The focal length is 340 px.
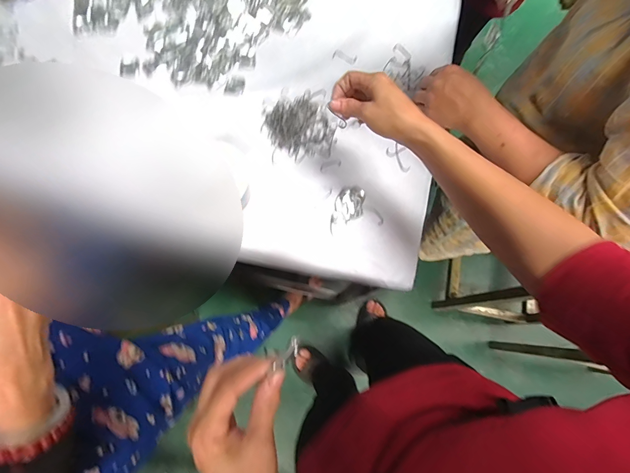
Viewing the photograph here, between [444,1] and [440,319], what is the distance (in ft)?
3.400

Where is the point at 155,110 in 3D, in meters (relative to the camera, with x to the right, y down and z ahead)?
(-0.271, -0.215, 0.580)

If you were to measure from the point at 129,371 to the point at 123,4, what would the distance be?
640mm

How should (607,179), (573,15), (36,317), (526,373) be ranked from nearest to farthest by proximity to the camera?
(36,317)
(607,179)
(573,15)
(526,373)

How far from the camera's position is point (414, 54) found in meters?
0.609

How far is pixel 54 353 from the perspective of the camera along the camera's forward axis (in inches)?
20.51

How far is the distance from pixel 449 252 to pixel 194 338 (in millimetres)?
635

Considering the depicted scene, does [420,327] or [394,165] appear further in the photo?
[420,327]

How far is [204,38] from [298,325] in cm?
93.3

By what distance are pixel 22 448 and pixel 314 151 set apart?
0.479 metres

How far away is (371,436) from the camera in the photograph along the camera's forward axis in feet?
1.159

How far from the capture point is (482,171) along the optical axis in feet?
1.157

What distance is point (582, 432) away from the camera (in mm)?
173

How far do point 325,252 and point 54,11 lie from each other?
643 millimetres

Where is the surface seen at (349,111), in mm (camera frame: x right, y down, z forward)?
(41, -150, 409)

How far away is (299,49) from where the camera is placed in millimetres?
609

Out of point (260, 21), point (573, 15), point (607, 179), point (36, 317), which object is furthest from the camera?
point (260, 21)

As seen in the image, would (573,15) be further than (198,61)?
No

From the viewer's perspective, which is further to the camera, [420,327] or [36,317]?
[420,327]

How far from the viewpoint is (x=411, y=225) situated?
21.12 inches

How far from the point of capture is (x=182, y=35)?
589mm

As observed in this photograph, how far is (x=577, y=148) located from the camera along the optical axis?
468 millimetres

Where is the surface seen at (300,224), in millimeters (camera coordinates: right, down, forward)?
(-22, -19, 523)
